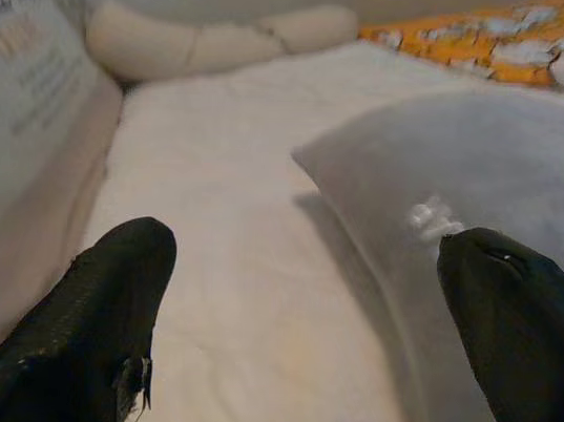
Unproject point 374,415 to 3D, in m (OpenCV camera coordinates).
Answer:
(0.062, 0.137, 0.289)

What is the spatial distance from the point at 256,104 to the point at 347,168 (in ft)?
1.708

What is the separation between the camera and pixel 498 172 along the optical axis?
275 mm

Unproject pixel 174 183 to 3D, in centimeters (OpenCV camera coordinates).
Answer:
(-15.2, -3.9, 61.1)

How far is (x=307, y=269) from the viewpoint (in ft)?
1.375

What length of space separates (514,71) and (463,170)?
0.660m

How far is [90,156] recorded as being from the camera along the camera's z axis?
68.2 cm

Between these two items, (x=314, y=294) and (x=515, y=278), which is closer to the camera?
(x=515, y=278)

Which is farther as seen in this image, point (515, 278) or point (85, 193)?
point (85, 193)

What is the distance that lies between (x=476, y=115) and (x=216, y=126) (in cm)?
52.1

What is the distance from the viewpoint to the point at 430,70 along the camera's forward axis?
2.984 ft

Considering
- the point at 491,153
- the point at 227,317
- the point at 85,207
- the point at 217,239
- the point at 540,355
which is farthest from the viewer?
the point at 85,207

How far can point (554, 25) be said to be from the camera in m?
1.051

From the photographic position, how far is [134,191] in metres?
0.602

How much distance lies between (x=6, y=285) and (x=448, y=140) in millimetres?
398

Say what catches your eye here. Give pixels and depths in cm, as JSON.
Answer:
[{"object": "pillow", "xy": [479, 171], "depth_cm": 28.1}]

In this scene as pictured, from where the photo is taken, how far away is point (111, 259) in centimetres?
7.6

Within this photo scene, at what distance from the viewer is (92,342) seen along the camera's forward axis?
0.204 feet
